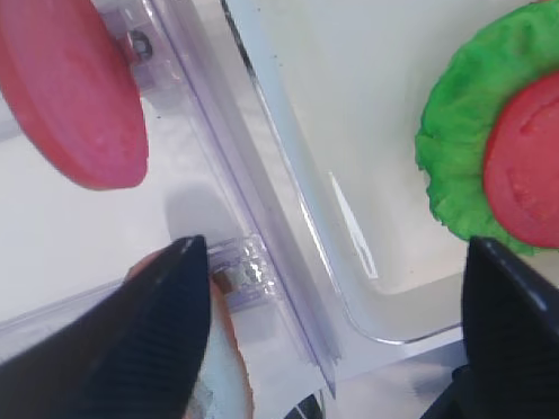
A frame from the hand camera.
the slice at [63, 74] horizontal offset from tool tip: 7.4cm left
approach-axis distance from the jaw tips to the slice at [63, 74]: 4.5cm
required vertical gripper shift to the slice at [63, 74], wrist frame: 2.9cm up
